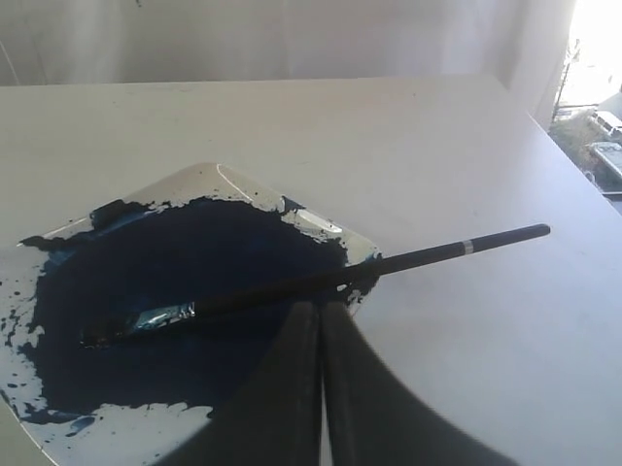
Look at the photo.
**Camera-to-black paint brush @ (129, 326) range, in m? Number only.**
0.315

